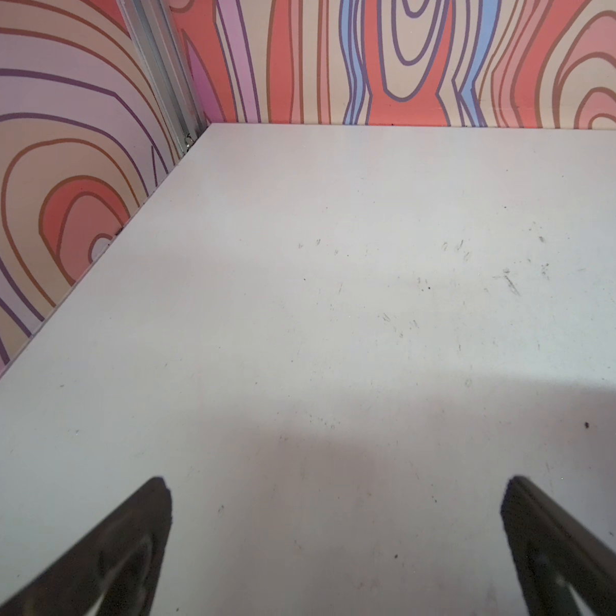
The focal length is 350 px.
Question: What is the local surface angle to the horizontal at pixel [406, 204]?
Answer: 0 degrees

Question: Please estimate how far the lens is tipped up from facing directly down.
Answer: 40 degrees

